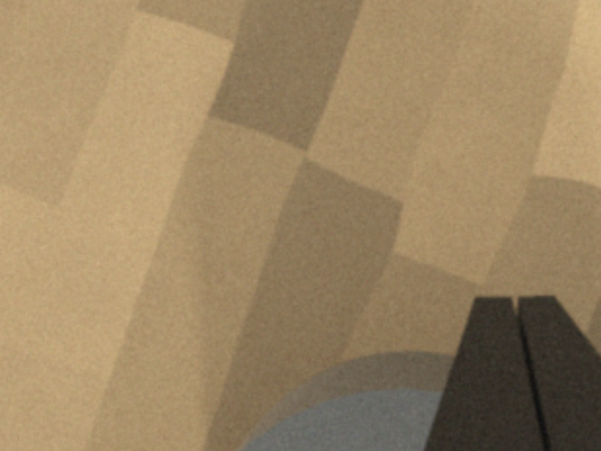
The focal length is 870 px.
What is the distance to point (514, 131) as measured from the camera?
0.811 feet

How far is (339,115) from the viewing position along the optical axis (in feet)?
0.84

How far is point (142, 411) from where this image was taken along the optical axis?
26.9 centimetres

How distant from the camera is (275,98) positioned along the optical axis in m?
0.26

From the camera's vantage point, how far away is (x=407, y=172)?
0.830 feet
